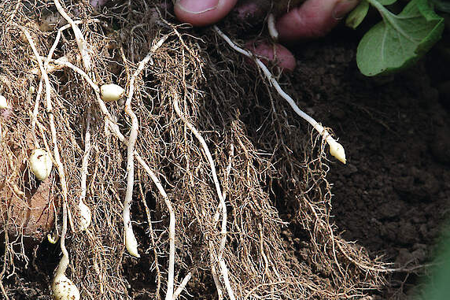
[request] What is the depth value of the green leaf at column 399, row 38? I need it in centimetres. Reply in plain English.
[reply] From the viewpoint of this photo, the green leaf at column 399, row 38 is 34.4 centimetres away.
[request] Based on this photo, what's the distance between the white root at column 60, row 280 and the green leaf at column 399, row 38? I need it in centimetres. Reply in plain English.
[reply] Measured in 3D, the distance from the white root at column 60, row 280 to the green leaf at column 399, row 38 is 16.6 centimetres.
[request] The surface at column 400, row 184 and the white root at column 60, row 280: which of them is farther from the lens? Reply in plain English.
[reply] Between the surface at column 400, row 184 and the white root at column 60, row 280, the greater distance from the camera belongs to the surface at column 400, row 184.
